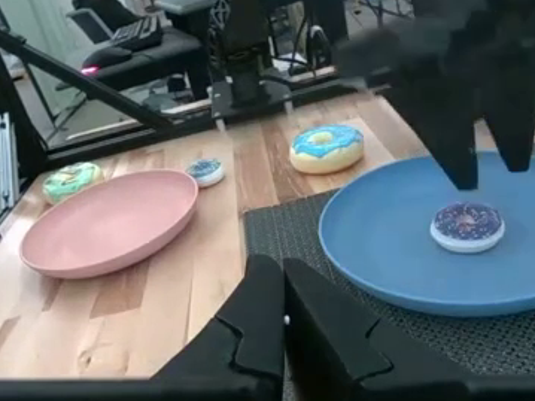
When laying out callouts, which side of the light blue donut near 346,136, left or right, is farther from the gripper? right
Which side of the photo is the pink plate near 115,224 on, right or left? left
